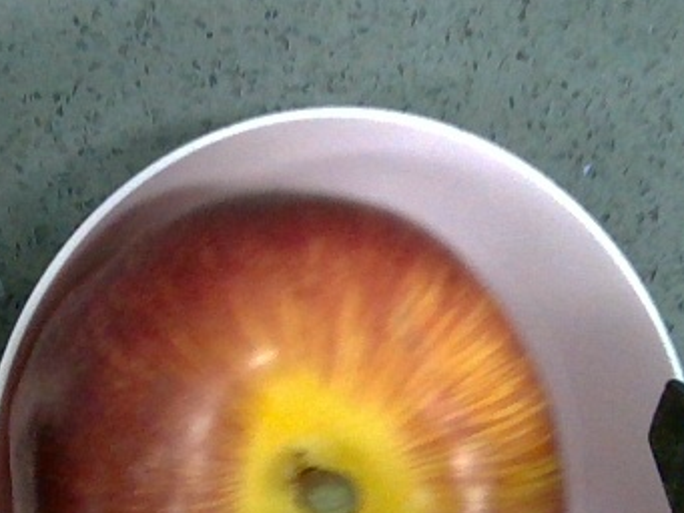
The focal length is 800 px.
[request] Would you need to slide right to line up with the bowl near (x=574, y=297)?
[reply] Yes
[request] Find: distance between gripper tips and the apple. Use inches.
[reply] Roughly 0.4 inches
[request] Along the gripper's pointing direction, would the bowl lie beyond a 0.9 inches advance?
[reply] Yes
